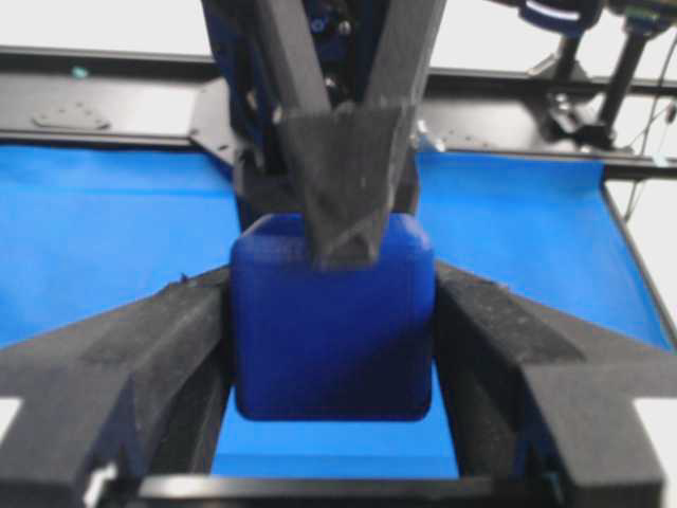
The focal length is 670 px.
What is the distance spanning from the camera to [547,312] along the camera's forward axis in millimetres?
116

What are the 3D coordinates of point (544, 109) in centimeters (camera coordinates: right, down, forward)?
(25.0, -16.2, 77.7)

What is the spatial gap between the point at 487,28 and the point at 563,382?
916mm

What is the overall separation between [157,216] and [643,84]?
603 millimetres

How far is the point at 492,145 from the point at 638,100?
23.2 centimetres

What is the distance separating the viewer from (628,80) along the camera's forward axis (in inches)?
28.27

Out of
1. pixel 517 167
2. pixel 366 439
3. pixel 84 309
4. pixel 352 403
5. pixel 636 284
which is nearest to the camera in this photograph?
pixel 352 403

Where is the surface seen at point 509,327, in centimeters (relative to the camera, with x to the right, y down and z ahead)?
(2.9, 1.3, 10.8)

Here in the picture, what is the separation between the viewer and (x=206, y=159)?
64.8 cm

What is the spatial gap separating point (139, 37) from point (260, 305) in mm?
807

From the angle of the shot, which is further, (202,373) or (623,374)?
(202,373)

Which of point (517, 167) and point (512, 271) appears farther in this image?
point (517, 167)

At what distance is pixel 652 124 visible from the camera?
764mm

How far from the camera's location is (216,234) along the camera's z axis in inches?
23.01

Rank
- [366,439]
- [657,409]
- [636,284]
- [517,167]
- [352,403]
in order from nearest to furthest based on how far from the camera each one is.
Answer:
[657,409] → [352,403] → [366,439] → [636,284] → [517,167]

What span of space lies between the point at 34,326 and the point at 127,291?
0.072 m

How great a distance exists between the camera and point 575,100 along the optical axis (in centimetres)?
79.7

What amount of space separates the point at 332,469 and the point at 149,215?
0.287m

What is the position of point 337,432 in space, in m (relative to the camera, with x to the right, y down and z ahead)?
(0.007, 0.123, 0.451)

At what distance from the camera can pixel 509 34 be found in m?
0.915

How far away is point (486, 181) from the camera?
65.3cm

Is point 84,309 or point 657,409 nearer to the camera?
point 657,409

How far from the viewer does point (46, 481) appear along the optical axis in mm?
72
